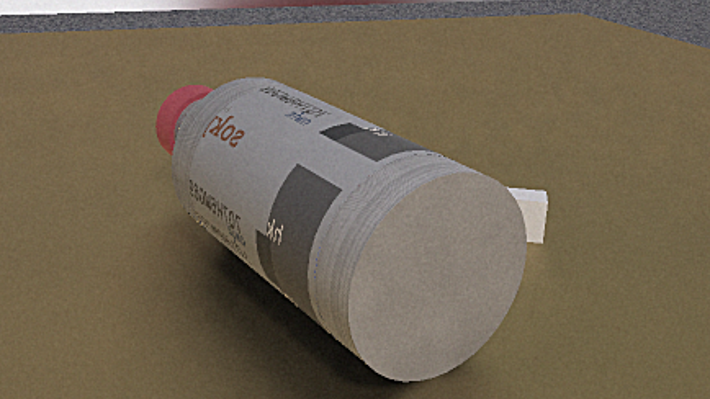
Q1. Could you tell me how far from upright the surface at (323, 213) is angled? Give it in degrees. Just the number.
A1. 33

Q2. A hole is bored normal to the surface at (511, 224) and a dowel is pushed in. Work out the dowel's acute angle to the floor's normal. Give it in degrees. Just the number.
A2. 90

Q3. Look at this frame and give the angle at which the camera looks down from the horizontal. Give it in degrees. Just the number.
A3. 21

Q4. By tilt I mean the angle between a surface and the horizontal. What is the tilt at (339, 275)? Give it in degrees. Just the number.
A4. 79

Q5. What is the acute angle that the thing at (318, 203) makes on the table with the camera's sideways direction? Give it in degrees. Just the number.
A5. 56

